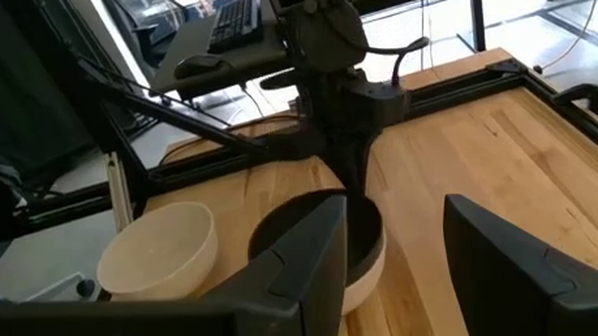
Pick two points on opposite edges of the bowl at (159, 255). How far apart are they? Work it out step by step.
Real size ≈ 15.3 cm
Edge pixels: (101, 256), (217, 247)
Size in the image = √((217 - 101)² + (256 - 247)²) = 116 px
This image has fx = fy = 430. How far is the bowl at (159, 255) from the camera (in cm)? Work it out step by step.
Distance from the camera = focal length · real size / size in the image = 430 · 15.3 / 116 = 56.7 cm
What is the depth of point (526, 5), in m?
3.429
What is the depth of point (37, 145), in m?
2.708
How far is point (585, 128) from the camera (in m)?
0.644
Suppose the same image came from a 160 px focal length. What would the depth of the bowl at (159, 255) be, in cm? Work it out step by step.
Distance from the camera = focal length · real size / size in the image = 160 · 15.3 / 116 = 21.1 cm
